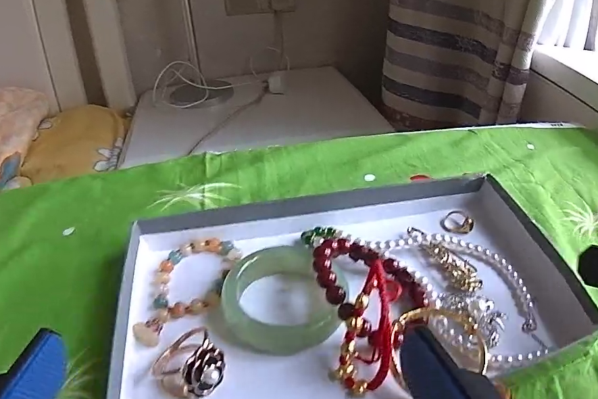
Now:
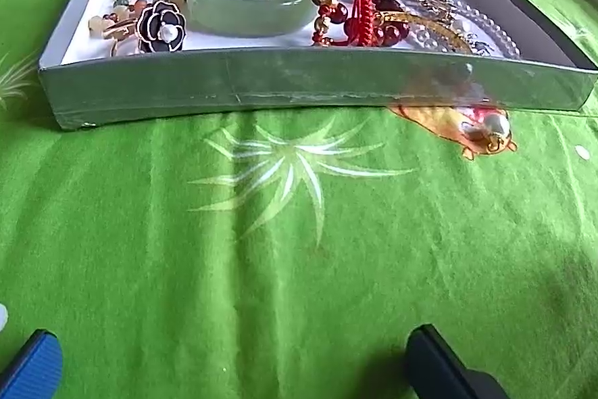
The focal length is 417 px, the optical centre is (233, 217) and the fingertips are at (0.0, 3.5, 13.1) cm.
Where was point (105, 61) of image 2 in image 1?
out of view
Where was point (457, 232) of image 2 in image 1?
out of view
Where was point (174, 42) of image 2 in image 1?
[216, 383]
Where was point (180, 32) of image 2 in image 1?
[221, 371]
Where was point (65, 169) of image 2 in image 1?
out of view
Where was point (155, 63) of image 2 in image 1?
out of view
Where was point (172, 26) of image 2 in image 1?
[214, 369]
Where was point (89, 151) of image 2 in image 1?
out of view
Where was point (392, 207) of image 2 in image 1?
out of view
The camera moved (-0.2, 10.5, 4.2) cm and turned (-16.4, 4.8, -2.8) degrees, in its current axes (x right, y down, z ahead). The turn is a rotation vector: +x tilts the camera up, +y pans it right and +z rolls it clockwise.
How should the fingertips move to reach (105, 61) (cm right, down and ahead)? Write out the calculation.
Same point in image 1: out of view, so can't triangulate
Estimated depth ≈ 14.2 cm
Right of the camera ≈ -4.8 cm
Down from the camera ≈ -5.8 cm
From the fingertips = (right, down, depth) − fingertips = (-4.8, -5.8, 14.2) − (0.0, 3.5, 13.1) = (-4.8, -9.3, 1.1) cm
Between the fingers? no
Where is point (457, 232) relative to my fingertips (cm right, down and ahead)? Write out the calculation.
Same point in image 1: out of view, so can't triangulate
Estimated depth ≈ 13.7 cm
Right of the camera ≈ 8.2 cm
Down from the camera ≈ 0.5 cm
From the fingertips = (right, down, depth) − fingertips = (8.2, 0.5, 13.7) − (0.0, 3.5, 13.1) = (8.2, -3.0, 0.6) cm
Between the fingers? no
